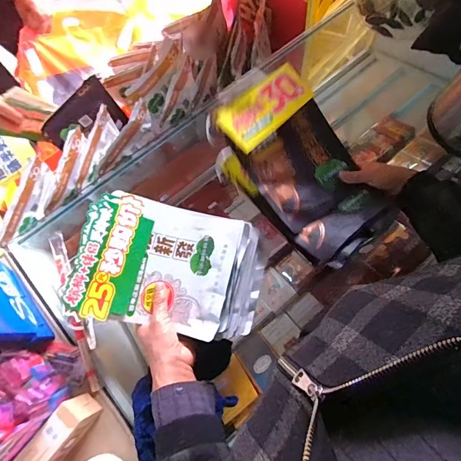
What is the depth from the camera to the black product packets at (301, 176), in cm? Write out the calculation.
Edges: (240, 82), (354, 251)
Real span across the line of sight ≈ 32.8 cm
Span in the image = √((354 − 240)² + (251 − 82)²) = 204 px
Focal length ≈ 350 px
Distance from the camera = focal length × real span ÷ span in the image = 350 × 32.8 ÷ 204 = 56.3 cm
